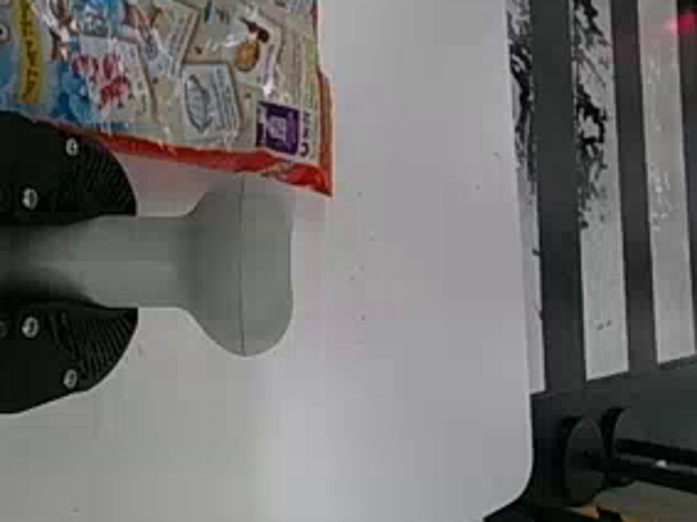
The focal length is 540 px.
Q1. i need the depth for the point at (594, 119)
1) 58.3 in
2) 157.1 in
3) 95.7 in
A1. 3)

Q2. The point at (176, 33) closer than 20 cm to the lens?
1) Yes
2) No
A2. 2)

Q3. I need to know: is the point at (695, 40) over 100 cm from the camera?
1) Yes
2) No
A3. 1)

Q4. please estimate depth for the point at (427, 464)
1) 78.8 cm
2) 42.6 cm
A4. 2)

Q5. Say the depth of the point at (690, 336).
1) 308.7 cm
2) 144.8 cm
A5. 1)

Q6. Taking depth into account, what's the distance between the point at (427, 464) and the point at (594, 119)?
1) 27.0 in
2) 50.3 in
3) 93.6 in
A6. 3)

